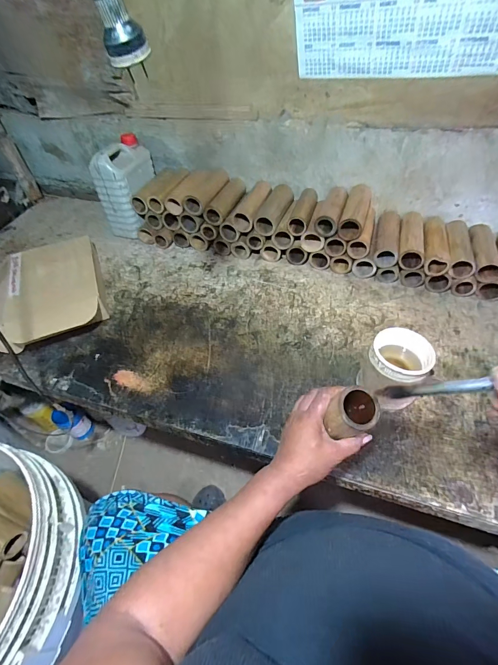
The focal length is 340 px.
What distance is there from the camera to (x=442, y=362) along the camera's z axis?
67.9cm

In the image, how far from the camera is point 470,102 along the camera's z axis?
2.337ft

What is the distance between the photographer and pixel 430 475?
1.750 ft

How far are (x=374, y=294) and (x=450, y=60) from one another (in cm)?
47.0

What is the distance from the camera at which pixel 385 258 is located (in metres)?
0.804

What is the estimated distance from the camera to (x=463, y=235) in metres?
0.808

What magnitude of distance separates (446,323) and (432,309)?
48 millimetres

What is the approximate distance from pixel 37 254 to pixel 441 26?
0.987 meters

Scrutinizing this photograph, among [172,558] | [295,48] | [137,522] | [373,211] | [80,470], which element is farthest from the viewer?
[80,470]

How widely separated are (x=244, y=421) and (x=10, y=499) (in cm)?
48.3

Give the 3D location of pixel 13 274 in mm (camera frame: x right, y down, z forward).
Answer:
(-584, -143, 833)

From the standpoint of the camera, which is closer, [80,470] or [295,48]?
[295,48]

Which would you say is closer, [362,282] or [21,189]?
[362,282]

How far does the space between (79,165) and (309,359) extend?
1.033m

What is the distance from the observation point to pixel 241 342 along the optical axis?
73.9 centimetres

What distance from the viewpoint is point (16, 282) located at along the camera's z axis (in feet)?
2.663

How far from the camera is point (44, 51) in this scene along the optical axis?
0.902 meters

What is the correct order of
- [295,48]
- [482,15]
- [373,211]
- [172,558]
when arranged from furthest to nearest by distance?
[373,211] > [295,48] > [482,15] > [172,558]

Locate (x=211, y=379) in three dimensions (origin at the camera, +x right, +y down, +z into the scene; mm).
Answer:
(-76, 96, 683)

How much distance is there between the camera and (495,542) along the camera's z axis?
0.878 meters

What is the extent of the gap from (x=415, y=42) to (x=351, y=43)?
121 mm

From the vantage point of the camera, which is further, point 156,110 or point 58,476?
point 156,110

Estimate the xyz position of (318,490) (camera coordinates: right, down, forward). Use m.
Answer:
(0.206, 0.469, 1.001)
